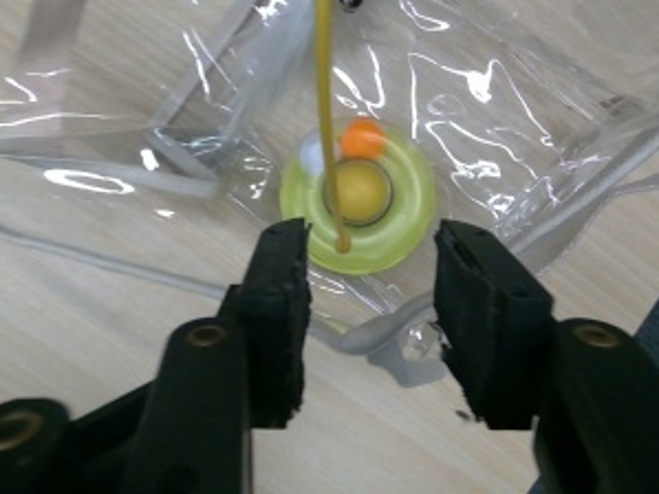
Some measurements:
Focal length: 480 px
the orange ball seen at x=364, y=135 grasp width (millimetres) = 22
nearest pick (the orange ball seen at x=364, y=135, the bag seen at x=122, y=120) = orange ball
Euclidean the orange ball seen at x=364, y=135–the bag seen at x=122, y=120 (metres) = 0.158
